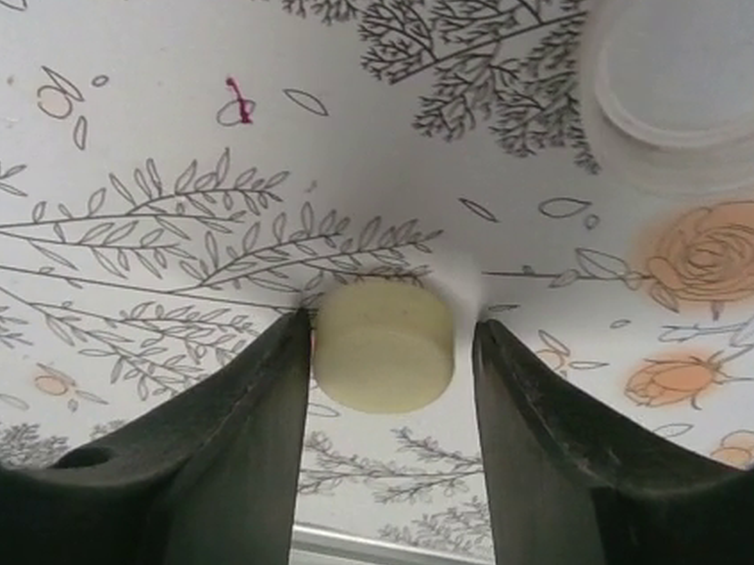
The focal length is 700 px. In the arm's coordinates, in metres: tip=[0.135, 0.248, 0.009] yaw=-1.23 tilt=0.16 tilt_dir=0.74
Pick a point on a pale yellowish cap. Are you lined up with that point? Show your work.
Pale yellowish cap: at (384, 355)
Spot straight below the gripper: (391, 331)
Gap right in the image ≈ -0.001 m
Gap up in the image ≈ 0.004 m
Image right, in the arm's axes = (cos(yaw), sin(yaw)) = (cos(-1.23), sin(-1.23)) = (0.334, -0.942)
Image up, in the arm's axes = (-sin(yaw), cos(yaw)) = (0.942, 0.334)
Move = gap right * image right + gap up * image up = -0.001 * (0.334, -0.942) + 0.004 * (0.942, 0.334) = (0.003, 0.002) m
Target = tip + move = (0.135, 0.248) + (0.003, 0.002) = (0.138, 0.250) m
Length of the move = sqrt(0.003^2 + 0.002^2) = 0.004 m
Lined up (within 0.02 m)? 0.004 < 0.02, so yes
